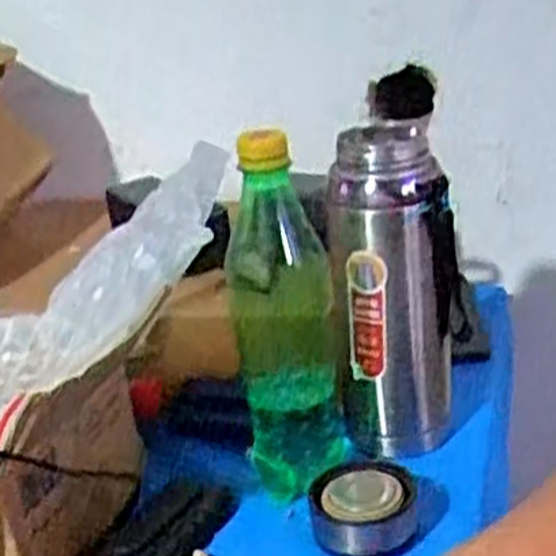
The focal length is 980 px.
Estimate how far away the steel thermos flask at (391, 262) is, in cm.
67.5
